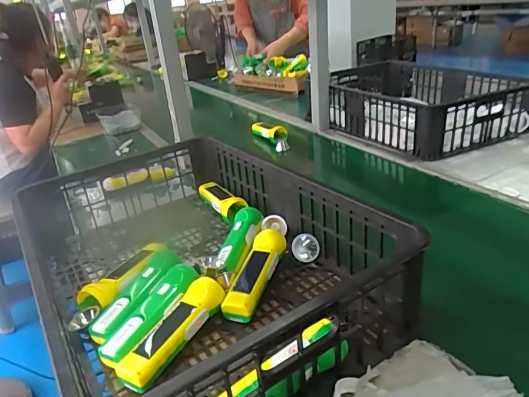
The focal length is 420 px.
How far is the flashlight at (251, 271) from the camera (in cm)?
62.0
